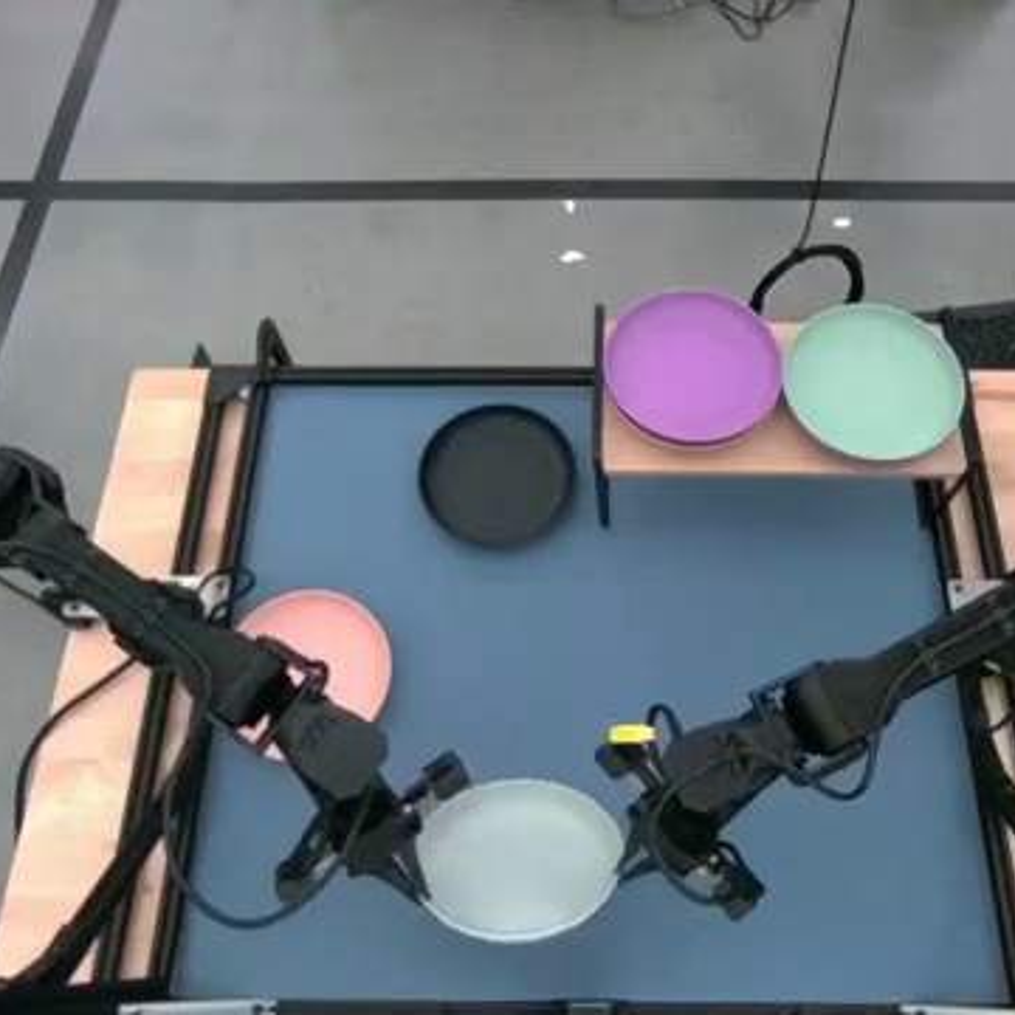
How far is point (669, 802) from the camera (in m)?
0.71
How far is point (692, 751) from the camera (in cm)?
66.8
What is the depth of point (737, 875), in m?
0.74
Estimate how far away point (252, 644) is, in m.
0.72
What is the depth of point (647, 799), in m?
0.76
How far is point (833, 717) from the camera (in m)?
0.69
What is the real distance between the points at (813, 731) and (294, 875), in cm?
43.5
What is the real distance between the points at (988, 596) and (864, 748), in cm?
14.8
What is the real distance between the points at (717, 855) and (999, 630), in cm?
26.8
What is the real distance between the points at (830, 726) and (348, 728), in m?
0.37
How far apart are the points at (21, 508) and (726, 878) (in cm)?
63.8
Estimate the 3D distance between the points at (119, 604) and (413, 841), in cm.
30.6
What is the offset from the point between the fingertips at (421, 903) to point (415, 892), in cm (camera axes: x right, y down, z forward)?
-0.4, -1.1, -0.3
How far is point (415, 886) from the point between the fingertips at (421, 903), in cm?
2.3
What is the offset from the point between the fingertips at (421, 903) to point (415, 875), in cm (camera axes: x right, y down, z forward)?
-0.3, -3.0, -1.3
